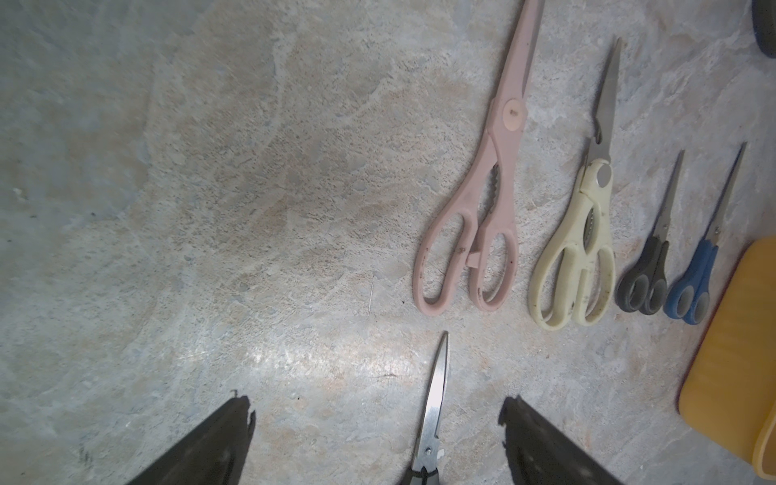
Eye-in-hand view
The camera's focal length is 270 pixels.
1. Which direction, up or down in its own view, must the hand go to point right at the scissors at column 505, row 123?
Go up.
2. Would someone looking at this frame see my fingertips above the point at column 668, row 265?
No.
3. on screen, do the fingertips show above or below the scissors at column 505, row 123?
The fingertips appear below the scissors at column 505, row 123 in the image.
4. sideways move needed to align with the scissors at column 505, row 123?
76 mm to the right or so.
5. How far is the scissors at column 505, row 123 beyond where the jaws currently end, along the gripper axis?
Around 114 mm forward.
